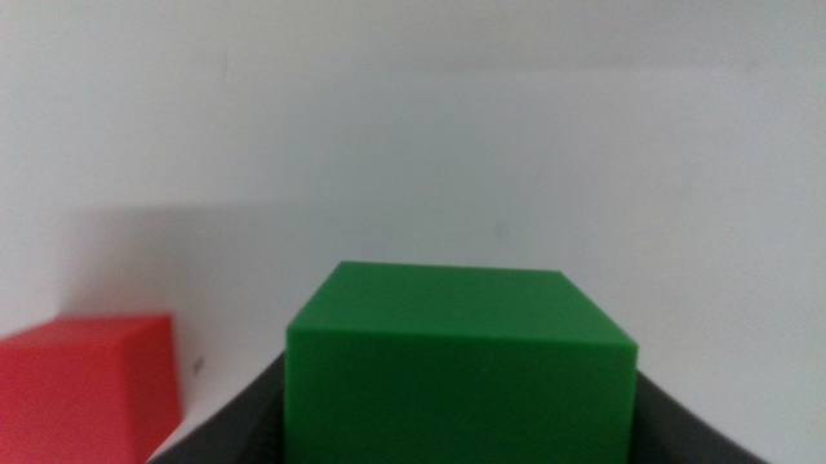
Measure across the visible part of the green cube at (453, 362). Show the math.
True size ≈ 5.5 cm
Edges: (285, 362), (635, 362)
Apparent size = 635 − 285 = 350 px
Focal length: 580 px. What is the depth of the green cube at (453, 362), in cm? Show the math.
Depth = focal length × true size / apparent size = 580 × 5.5 / 350 = 9.1 cm
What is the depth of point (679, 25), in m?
0.24
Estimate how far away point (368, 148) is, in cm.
24.4
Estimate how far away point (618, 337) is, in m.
0.10
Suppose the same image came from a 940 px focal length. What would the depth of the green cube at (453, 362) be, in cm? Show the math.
Depth = focal length × true size / apparent size = 940 × 5.5 / 350 = 14.8 cm
